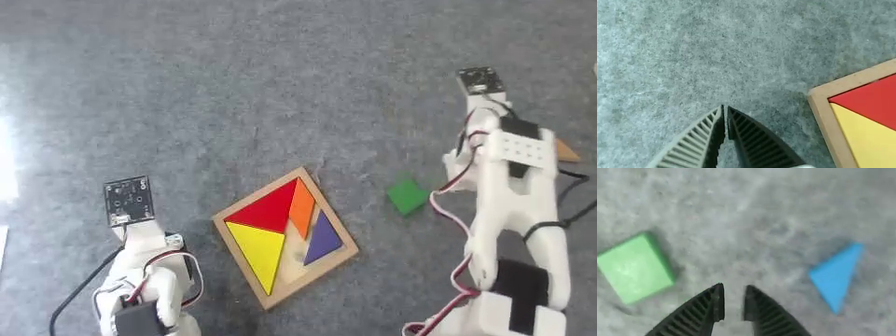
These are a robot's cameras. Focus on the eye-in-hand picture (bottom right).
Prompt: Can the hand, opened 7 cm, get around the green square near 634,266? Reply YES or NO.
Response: YES

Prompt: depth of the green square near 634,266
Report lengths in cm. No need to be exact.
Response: 15 cm

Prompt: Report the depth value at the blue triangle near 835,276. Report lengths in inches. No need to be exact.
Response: 6 in

